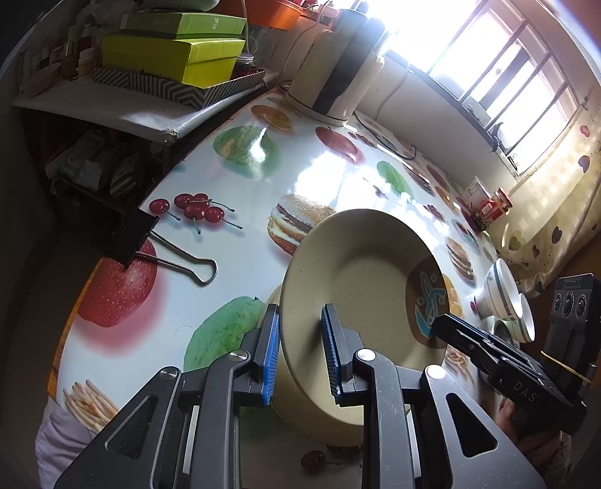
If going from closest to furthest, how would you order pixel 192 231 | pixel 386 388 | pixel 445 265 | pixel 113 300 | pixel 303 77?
pixel 386 388, pixel 113 300, pixel 192 231, pixel 445 265, pixel 303 77

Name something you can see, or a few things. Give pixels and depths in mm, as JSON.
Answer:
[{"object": "beige plate", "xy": [361, 278], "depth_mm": 155}, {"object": "binder clip", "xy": [150, 245], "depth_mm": 155}]

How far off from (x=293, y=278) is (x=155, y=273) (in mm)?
106

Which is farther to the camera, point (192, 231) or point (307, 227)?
point (307, 227)

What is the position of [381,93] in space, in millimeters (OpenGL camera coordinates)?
(242, 462, -526)

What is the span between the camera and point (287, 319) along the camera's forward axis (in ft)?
0.374

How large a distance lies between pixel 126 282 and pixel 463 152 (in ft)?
2.916

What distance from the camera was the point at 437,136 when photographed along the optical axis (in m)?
0.573

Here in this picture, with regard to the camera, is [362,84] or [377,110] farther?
[377,110]

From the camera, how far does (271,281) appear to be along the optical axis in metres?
0.184

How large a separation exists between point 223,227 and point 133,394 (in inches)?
5.94

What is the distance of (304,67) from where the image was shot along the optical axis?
332mm

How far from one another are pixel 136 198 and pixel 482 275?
79.1 cm

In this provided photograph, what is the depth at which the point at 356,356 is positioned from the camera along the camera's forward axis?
3.08 inches

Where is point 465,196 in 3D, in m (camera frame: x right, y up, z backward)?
(0.517, 0.171, -0.566)

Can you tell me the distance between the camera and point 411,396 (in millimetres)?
65

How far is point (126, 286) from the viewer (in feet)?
0.431

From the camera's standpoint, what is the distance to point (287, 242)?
211 millimetres
